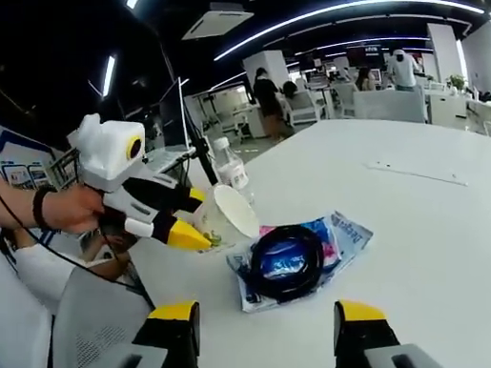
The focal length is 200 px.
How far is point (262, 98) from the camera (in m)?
3.253
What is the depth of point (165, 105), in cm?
64.9
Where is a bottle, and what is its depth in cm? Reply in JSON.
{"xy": [229, 164], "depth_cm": 41.0}
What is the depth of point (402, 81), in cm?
163.4
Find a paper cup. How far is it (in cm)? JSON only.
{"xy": [225, 218], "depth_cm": 19.8}
